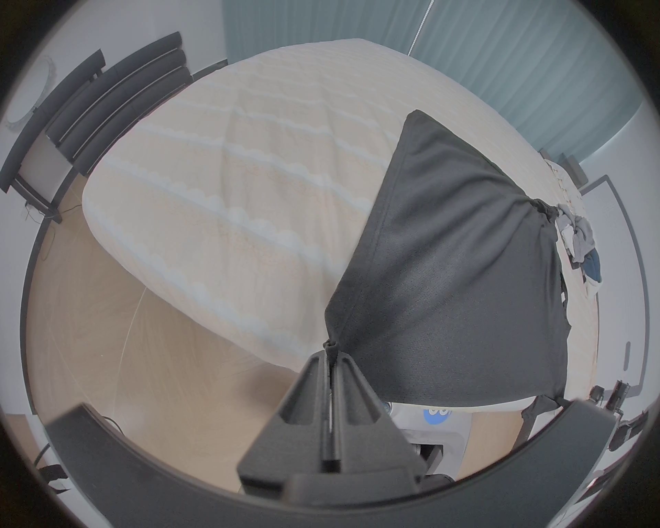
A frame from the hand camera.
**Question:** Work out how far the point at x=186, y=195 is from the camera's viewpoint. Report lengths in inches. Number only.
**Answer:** 5.7

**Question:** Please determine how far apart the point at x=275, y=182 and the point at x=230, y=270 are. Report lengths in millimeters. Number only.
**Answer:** 95

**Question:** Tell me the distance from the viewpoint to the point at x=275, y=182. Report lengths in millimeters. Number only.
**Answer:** 163

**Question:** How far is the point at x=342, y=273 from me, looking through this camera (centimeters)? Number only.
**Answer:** 14.9

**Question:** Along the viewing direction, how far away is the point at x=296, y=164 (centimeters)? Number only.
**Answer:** 17.5

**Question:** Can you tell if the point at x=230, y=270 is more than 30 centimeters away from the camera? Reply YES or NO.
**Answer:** NO

